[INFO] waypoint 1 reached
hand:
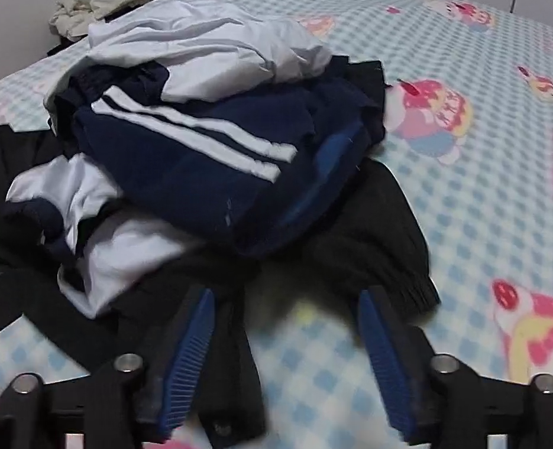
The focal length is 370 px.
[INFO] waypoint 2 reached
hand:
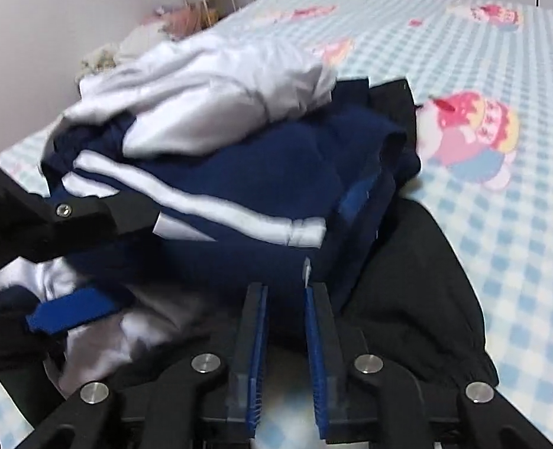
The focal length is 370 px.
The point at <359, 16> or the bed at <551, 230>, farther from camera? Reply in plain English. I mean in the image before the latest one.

That would be the point at <359, 16>.

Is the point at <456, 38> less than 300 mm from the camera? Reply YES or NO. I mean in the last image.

NO.

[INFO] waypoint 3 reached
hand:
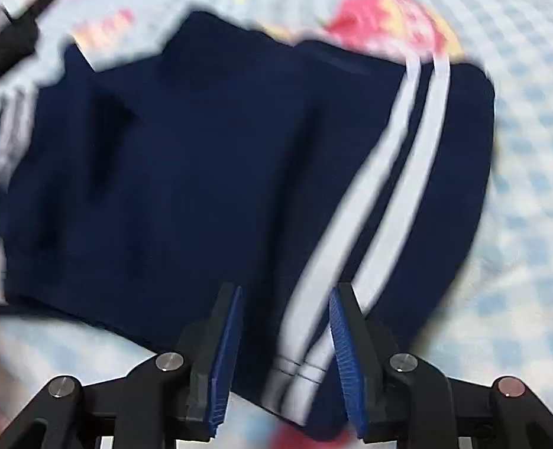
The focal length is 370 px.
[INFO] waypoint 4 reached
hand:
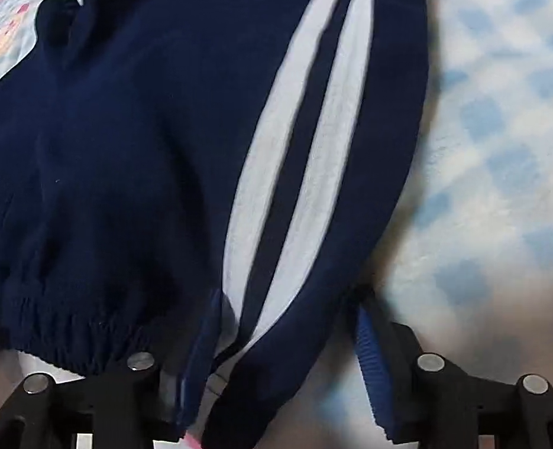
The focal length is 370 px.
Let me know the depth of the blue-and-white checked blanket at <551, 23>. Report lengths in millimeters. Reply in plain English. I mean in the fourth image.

Roughly 98 mm from the viewpoint.

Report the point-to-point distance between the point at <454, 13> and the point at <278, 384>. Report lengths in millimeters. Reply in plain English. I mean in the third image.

It comes to 368 mm.

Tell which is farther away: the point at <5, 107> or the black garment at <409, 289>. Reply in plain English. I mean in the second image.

That would be the point at <5, 107>.

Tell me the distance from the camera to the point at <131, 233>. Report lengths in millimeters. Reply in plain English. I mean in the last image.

It's about 121 mm away.

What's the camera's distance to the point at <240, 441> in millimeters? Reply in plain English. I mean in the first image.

About 202 mm from the camera.

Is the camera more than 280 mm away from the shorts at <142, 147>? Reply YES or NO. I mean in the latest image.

NO.

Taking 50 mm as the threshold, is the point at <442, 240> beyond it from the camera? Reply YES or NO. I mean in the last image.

YES.

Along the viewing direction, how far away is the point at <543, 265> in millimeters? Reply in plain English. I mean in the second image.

I'd say 220 mm.

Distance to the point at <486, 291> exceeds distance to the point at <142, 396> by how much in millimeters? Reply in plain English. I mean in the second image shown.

Estimated 147 mm.

